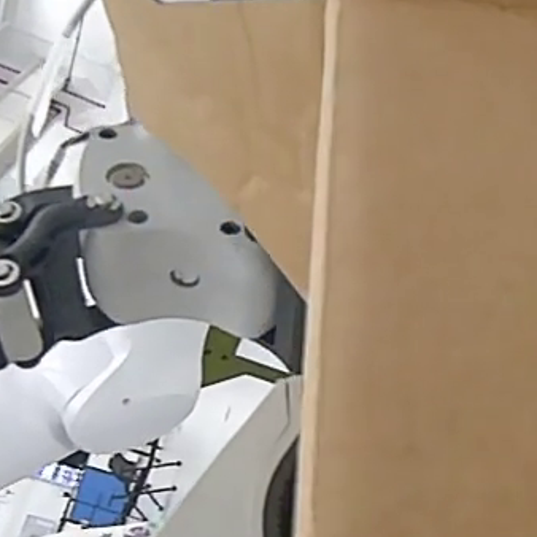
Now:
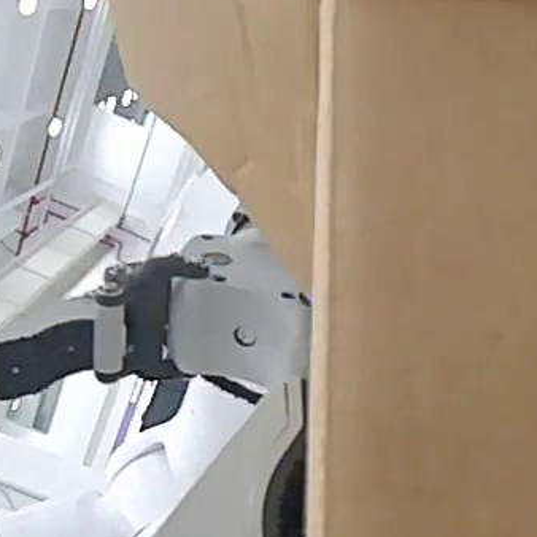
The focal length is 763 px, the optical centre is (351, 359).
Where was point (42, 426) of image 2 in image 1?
hidden
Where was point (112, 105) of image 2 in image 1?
out of view
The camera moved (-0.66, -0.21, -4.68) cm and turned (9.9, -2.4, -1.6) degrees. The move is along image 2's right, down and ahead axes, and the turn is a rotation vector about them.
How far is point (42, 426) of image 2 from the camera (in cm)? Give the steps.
In image 1: hidden, so can't triangulate
Estimated depth ~ 618.3 cm
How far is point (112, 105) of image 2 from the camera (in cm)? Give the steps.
In image 1: out of view, so can't triangulate
Estimated depth ~ 680.0 cm
